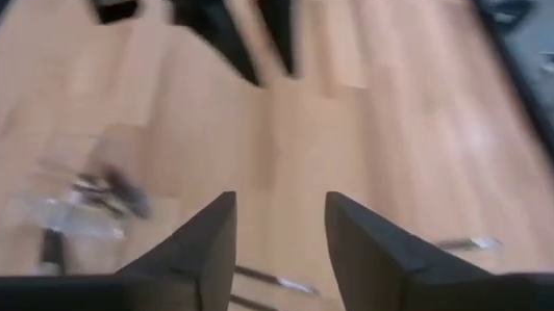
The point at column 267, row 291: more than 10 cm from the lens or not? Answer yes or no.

Yes

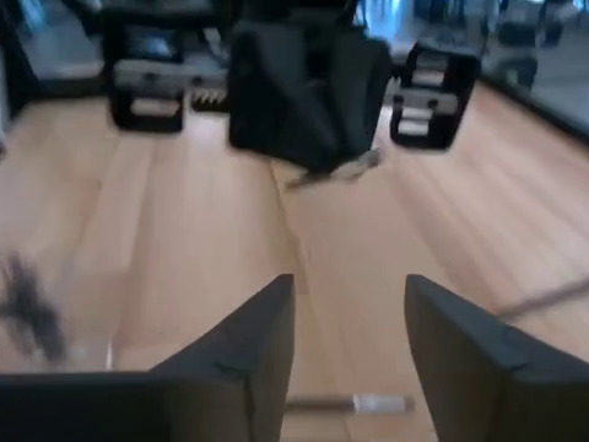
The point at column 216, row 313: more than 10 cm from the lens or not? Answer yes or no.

Yes

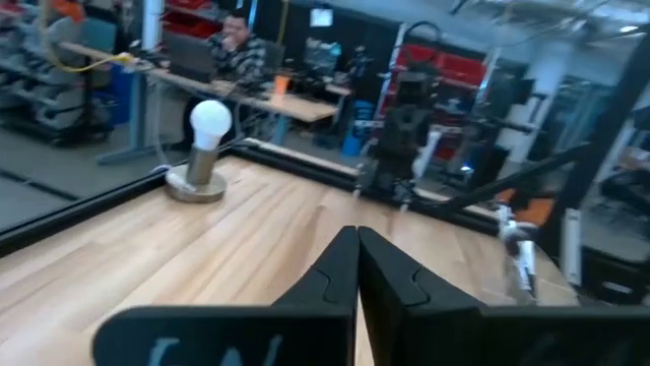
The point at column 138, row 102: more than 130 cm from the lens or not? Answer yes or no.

Yes

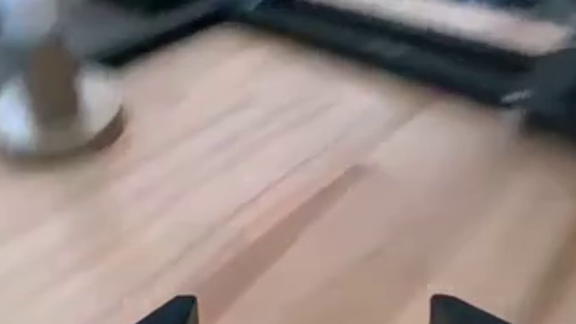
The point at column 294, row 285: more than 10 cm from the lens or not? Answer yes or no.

Yes

